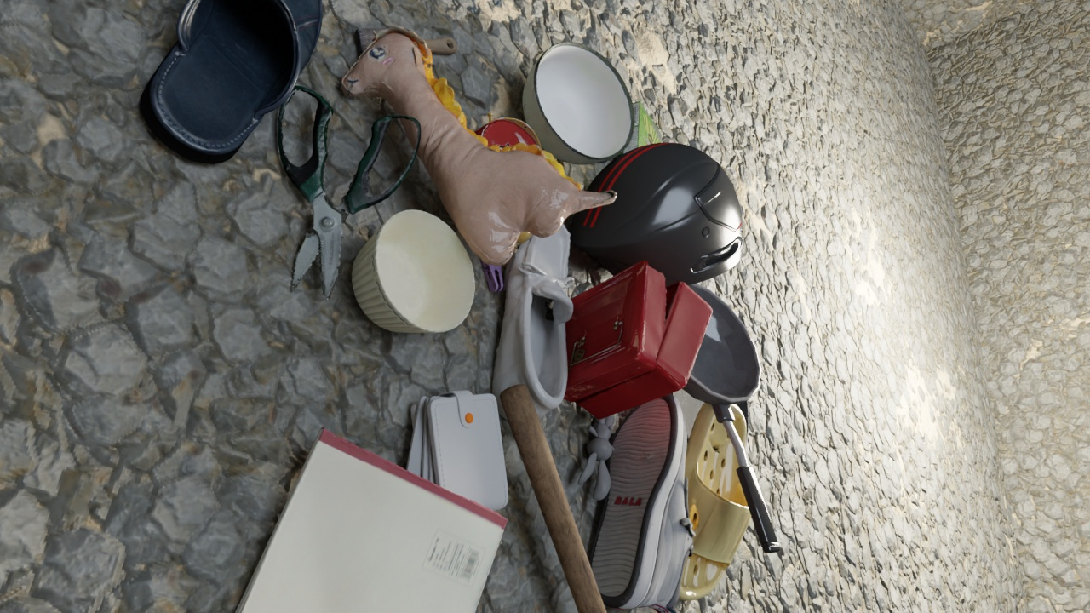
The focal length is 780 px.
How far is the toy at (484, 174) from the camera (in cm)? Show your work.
Opposite edges: (350, 67), (555, 232)
Actual size across the line of sight ≈ 25.9 cm
Size in pixels = √((555 - 350)² + (232 - 67)²) = 263 px
Depth = focal length · actual size / size in pixels = 780 · 25.9 / 263 = 76.8 cm
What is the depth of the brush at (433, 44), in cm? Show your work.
Opposite edges: (354, 40), (456, 41)
Actual size across the line of sight ≈ 11.1 cm
Size in pixels = √((456 - 354)² + (41 - 40)²) = 102 px
Depth = focal length · actual size / size in pixels = 780 · 11.1 / 102 = 84.9 cm
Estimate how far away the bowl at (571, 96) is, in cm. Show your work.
Opposite edges: (576, 43), (576, 164)
Actual size across the line of sight ≈ 15.1 cm
Size in pixels = 164 - 43 = 121 px
Depth = focal length · actual size / size in pixels = 780 · 15.1 / 121 = 97.3 cm
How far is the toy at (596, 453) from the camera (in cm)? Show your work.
Opposite edges: (605, 417), (597, 501)
Actual size across the line of sight ≈ 9.6 cm
Size in pixels = √((605 - 597)² + (501 - 417)²) = 84 px
Depth = focal length · actual size / size in pixels = 780 · 9.6 / 84 = 89.1 cm
